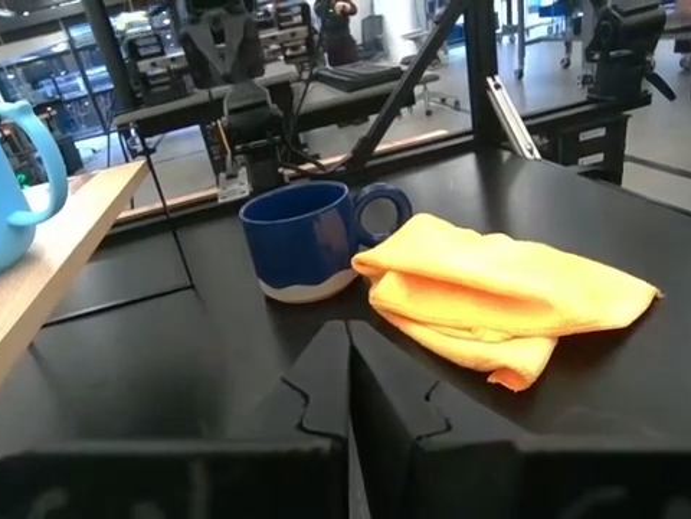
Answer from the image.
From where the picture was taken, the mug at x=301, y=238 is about 15.6 in away.
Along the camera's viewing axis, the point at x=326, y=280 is 16.4 in out.
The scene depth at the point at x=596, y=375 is 11.6 in.
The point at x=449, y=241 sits 14.8 in from the camera.
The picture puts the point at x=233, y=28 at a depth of 16.7 in.
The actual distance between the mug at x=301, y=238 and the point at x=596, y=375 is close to 9.1 in.
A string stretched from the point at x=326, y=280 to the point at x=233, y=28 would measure 9.8 in.
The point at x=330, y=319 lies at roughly 15.7 in from the camera.
